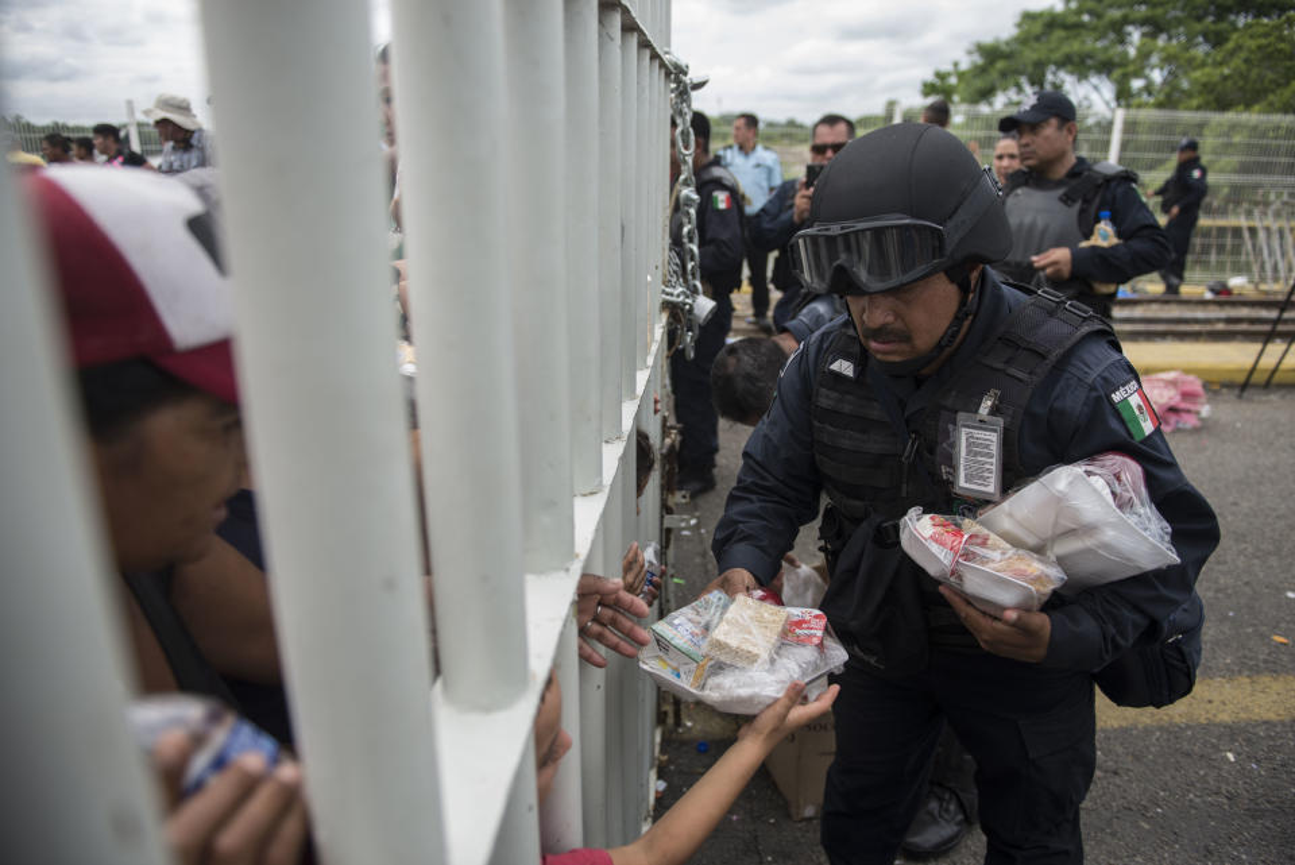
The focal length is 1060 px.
Input: Tell me the width of the black ballistic helmet in the real world.
[1] 0.9 feet
[2] 0.5 feet
[3] 0.3 feet
[4] 1.4 feet
Output: [1]
Input: Determine whether the officer wearing black cap @ x=1074, y=212 is narrower than 0.7 feet.
[1] Yes
[2] No
Output: [2]
Input: What is the Euclidean distance between the officer wearing black cap @ x=1074, y=212 and the metal chain on gate @ x=688, y=203?
[1] 2.7 feet
[2] 4.2 feet
Output: [2]
Input: How long would a straight line from the snack package with red label @ x=743, y=655 to the black ballistic helmet @ x=899, y=212 be?
[1] 0.7 feet
[2] 1.2 feet
[3] 1.9 feet
Output: [3]
Input: How long does the snack package with red label @ x=743, y=655 measure from end to end?
[1] 1.7 feet
[2] 0.8 feet
Output: [2]
